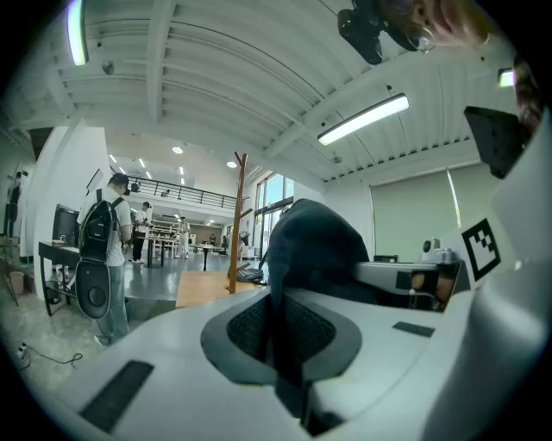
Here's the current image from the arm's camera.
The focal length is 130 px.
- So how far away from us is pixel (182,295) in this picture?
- 75.4cm.
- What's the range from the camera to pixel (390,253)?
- 214.2cm.
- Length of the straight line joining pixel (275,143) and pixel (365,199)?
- 226.2cm.
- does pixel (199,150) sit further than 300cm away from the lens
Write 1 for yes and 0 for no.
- 1
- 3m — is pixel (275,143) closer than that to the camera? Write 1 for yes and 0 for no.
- 1
